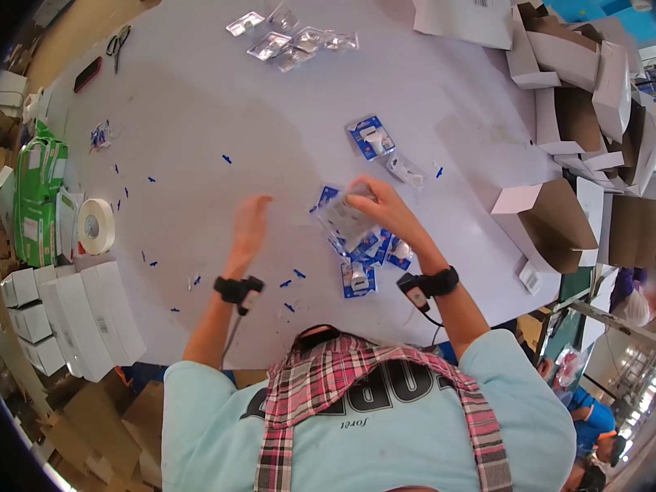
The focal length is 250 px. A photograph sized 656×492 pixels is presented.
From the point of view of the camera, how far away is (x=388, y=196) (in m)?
0.359

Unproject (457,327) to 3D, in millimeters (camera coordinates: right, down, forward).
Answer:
(211, 137, 364)

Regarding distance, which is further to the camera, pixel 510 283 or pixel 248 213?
pixel 510 283

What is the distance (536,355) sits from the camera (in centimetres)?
71.6

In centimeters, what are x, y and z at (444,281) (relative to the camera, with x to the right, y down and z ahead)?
(17.4, 5.5, 34.8)

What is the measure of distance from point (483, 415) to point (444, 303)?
0.740 feet

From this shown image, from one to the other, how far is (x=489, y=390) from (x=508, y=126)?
69.1cm

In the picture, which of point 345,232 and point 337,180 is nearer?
point 345,232

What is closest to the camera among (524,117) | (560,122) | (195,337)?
(195,337)

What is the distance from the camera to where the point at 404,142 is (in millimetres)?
524

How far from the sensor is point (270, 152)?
522 mm

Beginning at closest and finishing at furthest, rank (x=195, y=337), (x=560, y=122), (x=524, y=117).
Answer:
(x=195, y=337), (x=560, y=122), (x=524, y=117)

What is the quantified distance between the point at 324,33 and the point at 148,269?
2.461ft

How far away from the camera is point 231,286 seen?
0.373 meters

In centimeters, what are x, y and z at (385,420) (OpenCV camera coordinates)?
(5.1, 16.8, 19.5)

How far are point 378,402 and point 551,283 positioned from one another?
0.797 metres

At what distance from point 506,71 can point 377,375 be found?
86.0 centimetres

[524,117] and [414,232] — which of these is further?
[524,117]

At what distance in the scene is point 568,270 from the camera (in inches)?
17.84

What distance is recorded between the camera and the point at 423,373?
0.223 meters

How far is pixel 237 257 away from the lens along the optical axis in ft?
1.311

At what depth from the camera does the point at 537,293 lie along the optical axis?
1.966 ft

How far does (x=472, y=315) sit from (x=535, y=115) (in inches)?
26.79
